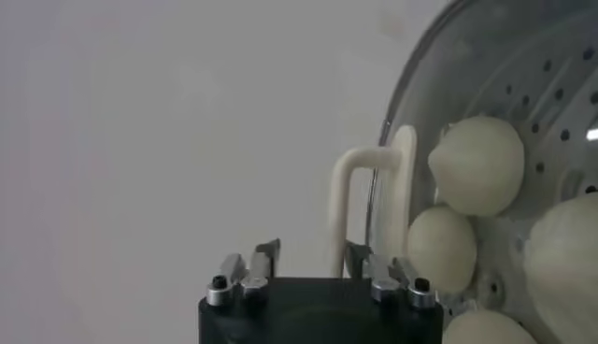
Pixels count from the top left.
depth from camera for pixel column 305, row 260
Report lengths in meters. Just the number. 0.513
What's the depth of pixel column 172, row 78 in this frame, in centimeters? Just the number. 54.2
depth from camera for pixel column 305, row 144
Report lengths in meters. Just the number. 0.537
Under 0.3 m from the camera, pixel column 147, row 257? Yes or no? No.
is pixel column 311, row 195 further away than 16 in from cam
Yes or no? Yes.
